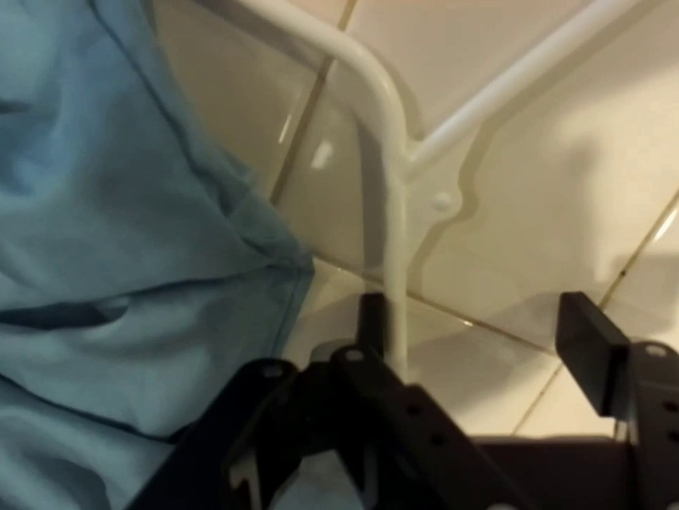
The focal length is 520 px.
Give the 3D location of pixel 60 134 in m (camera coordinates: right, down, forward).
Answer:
(-0.060, -0.026, 0.118)

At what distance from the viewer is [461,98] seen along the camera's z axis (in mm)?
144

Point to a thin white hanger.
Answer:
(395, 227)

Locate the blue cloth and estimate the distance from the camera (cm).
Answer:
[102, 248], 13.1 cm

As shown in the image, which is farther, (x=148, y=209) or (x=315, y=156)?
(x=315, y=156)

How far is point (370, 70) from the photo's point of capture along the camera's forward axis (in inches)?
5.59

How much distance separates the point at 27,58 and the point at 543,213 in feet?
0.455

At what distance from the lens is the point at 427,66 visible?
141 mm

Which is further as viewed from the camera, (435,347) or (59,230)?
(435,347)

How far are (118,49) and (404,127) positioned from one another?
7.4cm

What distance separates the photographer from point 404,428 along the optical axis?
89mm

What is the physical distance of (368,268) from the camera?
6.51 inches

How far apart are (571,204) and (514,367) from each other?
0.061 meters

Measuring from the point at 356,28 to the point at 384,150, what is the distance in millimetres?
33

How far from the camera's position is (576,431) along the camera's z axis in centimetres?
18.8

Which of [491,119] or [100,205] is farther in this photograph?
[491,119]

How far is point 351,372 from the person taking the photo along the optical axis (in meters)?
0.115

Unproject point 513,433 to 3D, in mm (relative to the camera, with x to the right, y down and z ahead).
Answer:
(65, 67, 189)

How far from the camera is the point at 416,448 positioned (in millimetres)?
84
